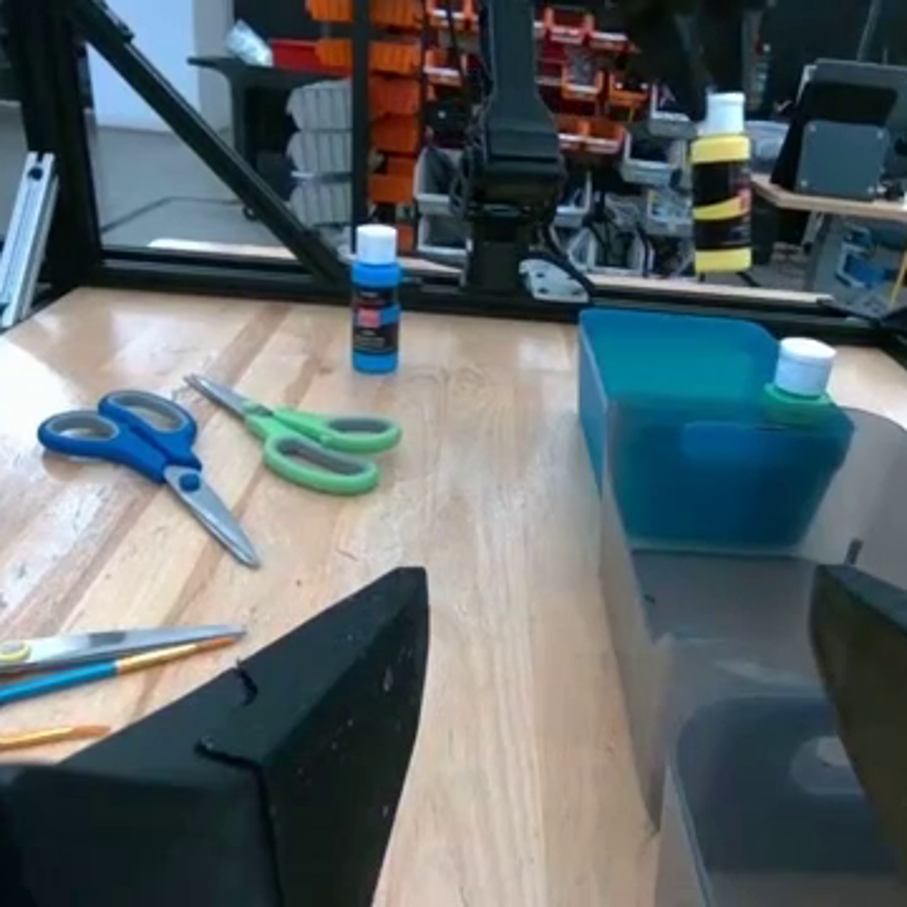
If a cloth were dragged sideways across the view toward the left, which would be the final one it met, the blue scissors near (139, 432) or the yellow bottle near (721, 149)?

The blue scissors

Suppose the yellow bottle near (721, 149) stays put and the blue scissors near (139, 432) gets nudged away from it. Seen from the camera, does the blue scissors near (139, 432) slide right or left?

Left

Splitting the photo down the middle, which half would be safe to throw away if the green scissors near (313, 442) is needed, left or right?

Right

Does the green scissors near (313, 442) appear somewhere other than right of the photo's centre?

Yes

